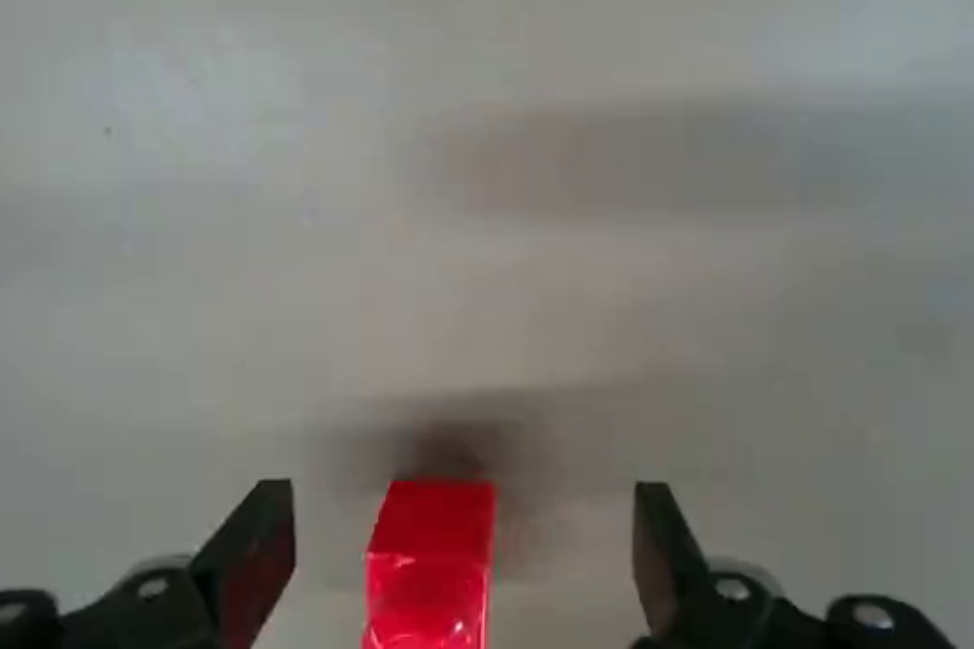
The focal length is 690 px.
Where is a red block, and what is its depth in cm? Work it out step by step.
Position in the image: (433, 577)
Edges: (365, 580), (488, 588)
Size in pixels = sqrt((488 - 365)^2 + (588 - 580)^2) = 123 px
True size ≈ 2.9 cm
Distance = focal length * true size / size in pixels = 690 * 2.9 / 123 = 16.3 cm
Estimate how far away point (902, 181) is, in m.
0.173
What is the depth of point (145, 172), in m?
0.174
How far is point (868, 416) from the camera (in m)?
0.188
